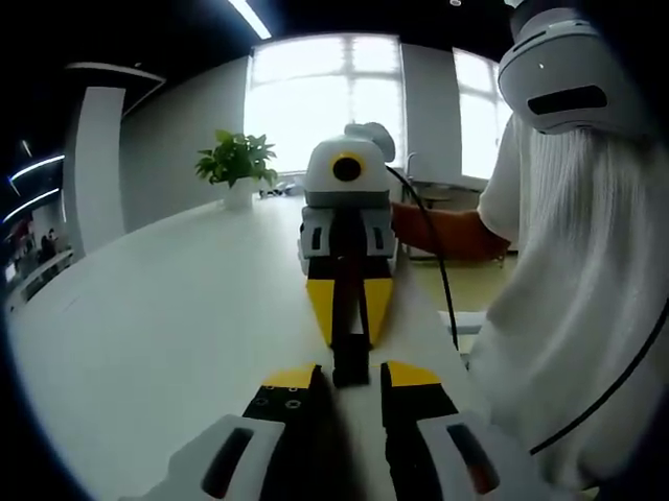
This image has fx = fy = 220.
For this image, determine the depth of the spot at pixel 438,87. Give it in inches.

65.4in

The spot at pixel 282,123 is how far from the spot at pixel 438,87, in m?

1.754m

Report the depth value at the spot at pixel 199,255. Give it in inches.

13.2in

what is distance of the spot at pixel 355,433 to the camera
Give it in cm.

8.8cm

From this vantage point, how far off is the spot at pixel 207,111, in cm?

174.0cm

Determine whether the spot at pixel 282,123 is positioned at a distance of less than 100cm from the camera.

no

